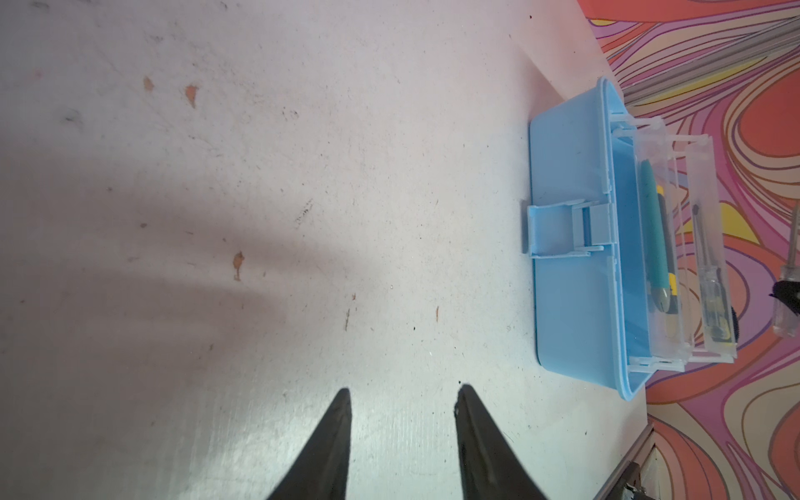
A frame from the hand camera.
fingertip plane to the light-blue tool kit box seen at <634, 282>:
19.0 centimetres.
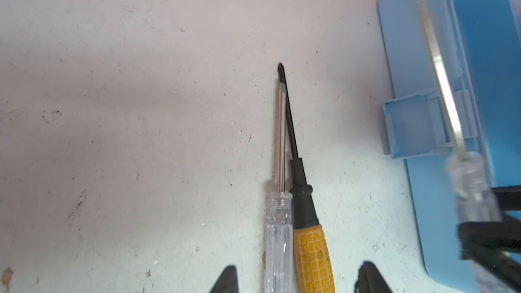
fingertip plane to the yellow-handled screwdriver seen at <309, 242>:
7.4 centimetres.
